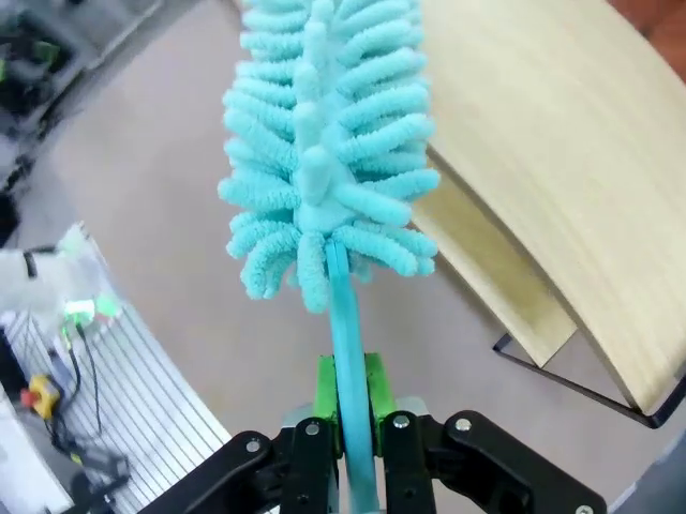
Input: What's the z-distance of the top board @ (547, 172) from the camera? Tell me briefly.
Output: 7.2 inches from the camera.
Input: For the spot at (533, 328) and the spot at (460, 53), which is farther from the camera? Answer in a sentence.
Output: The spot at (533, 328) sits farther back.
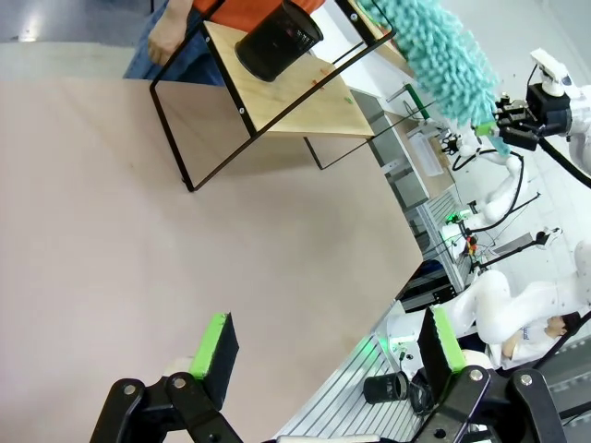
Input: What's the z-distance of the spot at (88, 377) from the camera? Tell me briefly.
Output: 11.0 inches from the camera.
Input: For the spot at (257, 198) and the spot at (204, 299), which is farther from the camera? Answer in a sentence.
Output: The spot at (257, 198) sits farther back.
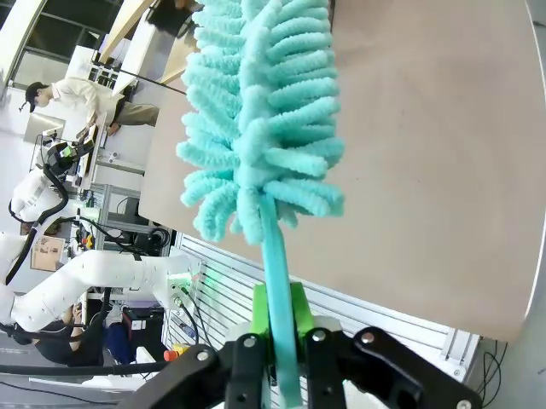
Input: What's the z-distance of the spot at (464, 168) from the camera? Tell me briefly.
Output: 13.8 inches from the camera.
Input: For the spot at (356, 58) and the spot at (250, 211), which is farther from the camera? Answer in a sentence.
Output: The spot at (356, 58) sits farther back.
